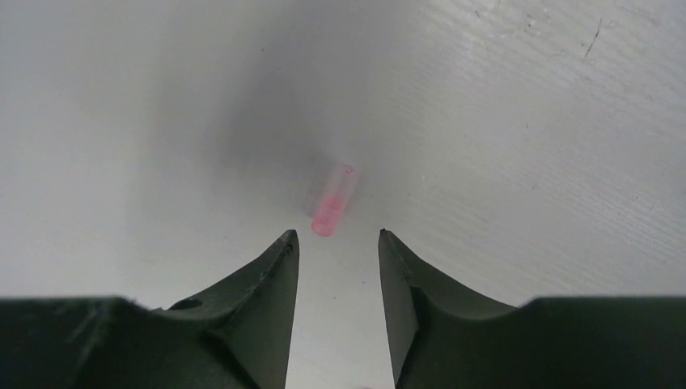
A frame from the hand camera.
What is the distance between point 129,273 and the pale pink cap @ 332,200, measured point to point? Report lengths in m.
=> Close to 0.157 metres.
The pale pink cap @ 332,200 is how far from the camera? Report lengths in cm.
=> Looks like 18.9 centimetres.
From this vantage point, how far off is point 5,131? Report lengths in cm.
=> About 19.6 centimetres from the camera.
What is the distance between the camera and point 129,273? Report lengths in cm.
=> About 23.7 centimetres.
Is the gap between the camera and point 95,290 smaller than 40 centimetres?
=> Yes.
